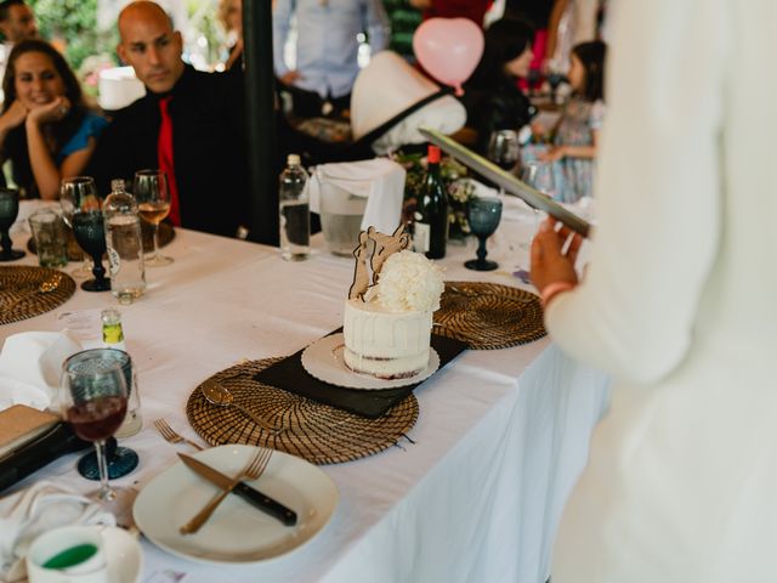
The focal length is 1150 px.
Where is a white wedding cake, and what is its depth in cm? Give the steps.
Location: (393, 318)
Edges: (369, 374), (421, 254)
Size in the image = √((421 - 369)² + (374 - 254)²) = 131 px
Real size ≈ 21.1 cm
Distance from the camera = focal length × real size / size in the image = 1150 × 21.1 / 131 = 185.2 cm
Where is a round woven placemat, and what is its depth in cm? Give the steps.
Location: (295, 419)
Edges: (186, 405), (404, 434)
Size in the image = √((404 - 186)² + (434 - 405)²) = 220 px
Real size ≈ 33.6 cm
Distance from the camera = focal length × real size / size in the image = 1150 × 33.6 / 220 = 175.6 cm
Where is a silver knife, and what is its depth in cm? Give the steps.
Location: (242, 491)
Edges: (179, 456), (295, 521)
Size in the image = √((295 - 179)² + (521 - 456)²) = 133 px
Real size ≈ 17.9 cm
Distance from the camera = focal length × real size / size in the image = 1150 × 17.9 / 133 = 154.8 cm
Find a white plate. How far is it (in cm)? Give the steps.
Location: (234, 513)
Edges: (135, 515), (336, 501)
Size in the image = √((336 - 135)² + (515 - 501)²) = 201 px
Real size ≈ 26.8 cm
Distance from the camera = focal length × real size / size in the image = 1150 × 26.8 / 201 = 153.3 cm
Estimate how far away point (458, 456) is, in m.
1.735
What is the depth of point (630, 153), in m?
1.253
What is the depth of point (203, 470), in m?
1.573
